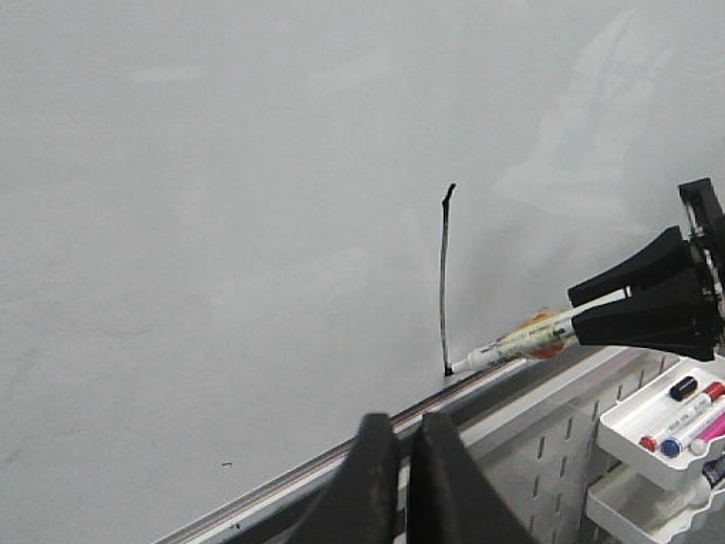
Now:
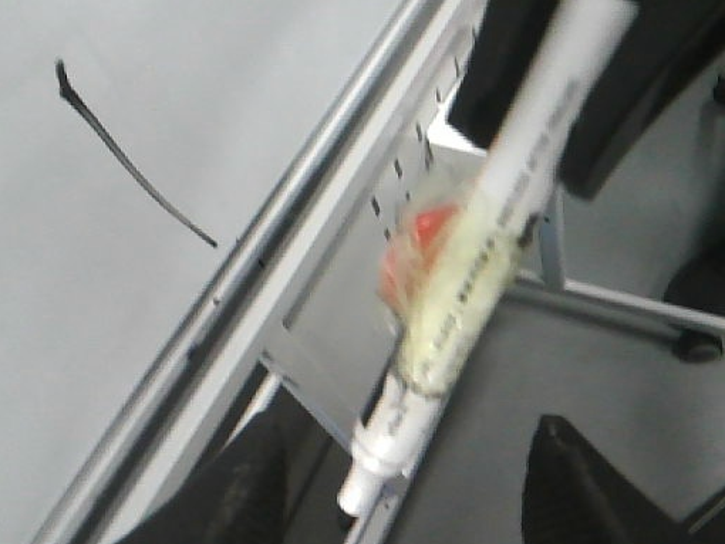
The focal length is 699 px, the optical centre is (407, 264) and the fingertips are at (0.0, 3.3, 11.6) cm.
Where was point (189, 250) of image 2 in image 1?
[434, 360]
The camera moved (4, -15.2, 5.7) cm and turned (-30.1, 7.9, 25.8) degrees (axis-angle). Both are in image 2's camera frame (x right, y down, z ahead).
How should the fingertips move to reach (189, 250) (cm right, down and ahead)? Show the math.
Same point in image 1: (434, 360)
Lens distortion: small
Corrected for the turn = (434, 360) rotated by (30.1, -7.9, -25.8) degrees = (291, -10)
Parallax in y = -10 - 250 = -260 px
Pixels from centre = -10 - 264 = -274 px
Depth = (focal length × move down - pixels from centre × move ahead) / parallax = (699 × (-15.2) - (-274) × 5.7) / (-260) = (-10624.8 - (-1561.8)) / (-260) = -9063 / (-260) = 34.9 cm
Right of the camera = (x - centre x) × depth / focal length = (189 - 407) × 34.9 / 699 = -10.9 cm
Down from the camera = (y - centre y) × depth / focal length = (250 - 264) × 34.9 / 699 = -0.7 cm
Offset = (right, down, depth) - fingertips = (-10.9, -0.7, 34.9) - (0.0, 3.3, 11.6) = (-10.9, -4.0, 23.3) cm
Would closing now pinch that exact spot? no
